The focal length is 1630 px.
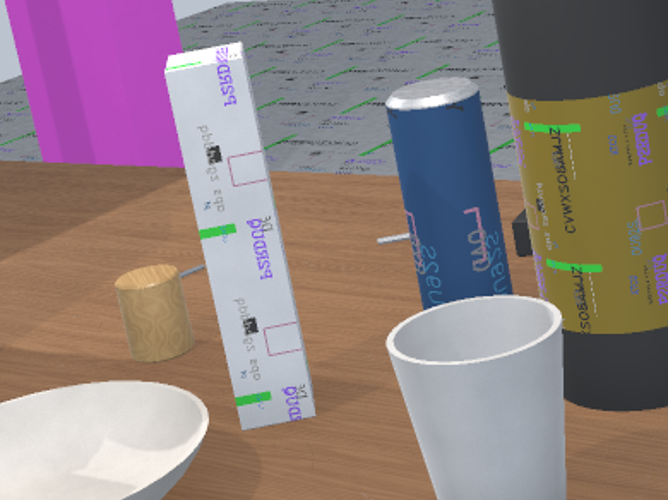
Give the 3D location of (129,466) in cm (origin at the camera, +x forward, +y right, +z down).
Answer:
(81.8, -10.2, 10.7)

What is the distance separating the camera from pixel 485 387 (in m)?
0.649

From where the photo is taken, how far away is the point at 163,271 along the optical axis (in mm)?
970

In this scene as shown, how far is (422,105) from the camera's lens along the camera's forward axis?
0.889 m

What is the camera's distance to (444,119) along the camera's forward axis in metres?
0.890

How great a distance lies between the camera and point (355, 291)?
1.019 m

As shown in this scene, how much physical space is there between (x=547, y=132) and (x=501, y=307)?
0.093 metres

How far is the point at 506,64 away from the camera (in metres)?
0.763

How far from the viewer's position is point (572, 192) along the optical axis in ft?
2.471

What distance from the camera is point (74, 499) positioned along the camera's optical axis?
31.36 inches

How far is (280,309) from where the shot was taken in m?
0.827

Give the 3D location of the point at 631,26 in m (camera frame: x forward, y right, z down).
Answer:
(0.724, 0.133, -0.100)

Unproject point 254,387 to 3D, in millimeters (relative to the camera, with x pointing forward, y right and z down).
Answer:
(839, -41, 70)
